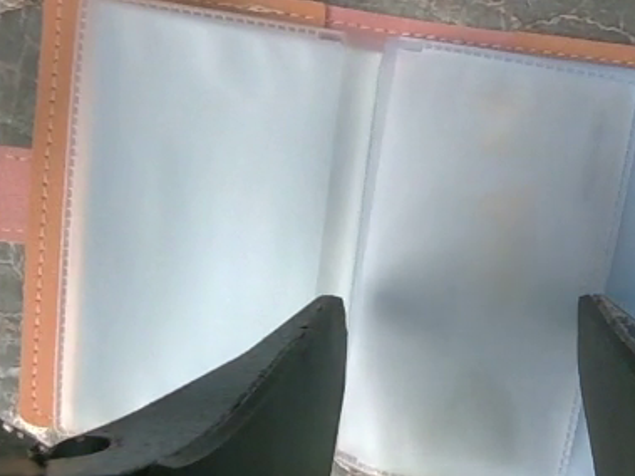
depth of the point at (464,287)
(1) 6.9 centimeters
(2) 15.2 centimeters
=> (2)
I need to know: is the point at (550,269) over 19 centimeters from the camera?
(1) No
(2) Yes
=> (1)
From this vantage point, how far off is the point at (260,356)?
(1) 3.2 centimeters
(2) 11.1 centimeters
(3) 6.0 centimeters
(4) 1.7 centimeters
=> (2)
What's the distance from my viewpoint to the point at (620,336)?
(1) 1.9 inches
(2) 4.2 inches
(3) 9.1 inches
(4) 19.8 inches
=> (2)
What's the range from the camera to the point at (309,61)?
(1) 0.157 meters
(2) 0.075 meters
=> (1)
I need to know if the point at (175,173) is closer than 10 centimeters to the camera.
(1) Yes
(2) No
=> (2)
